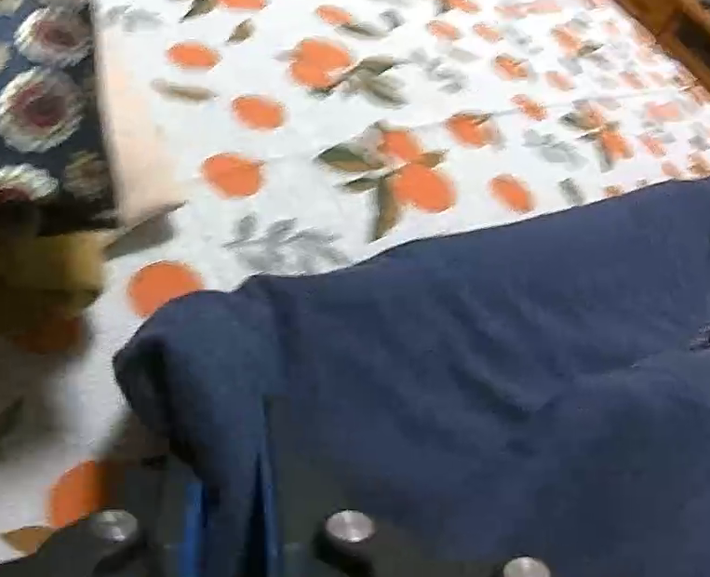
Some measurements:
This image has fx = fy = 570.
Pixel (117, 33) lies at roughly 21.5cm from the camera.
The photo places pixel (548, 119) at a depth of 30.2cm.
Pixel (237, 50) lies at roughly 23.3cm from the camera.
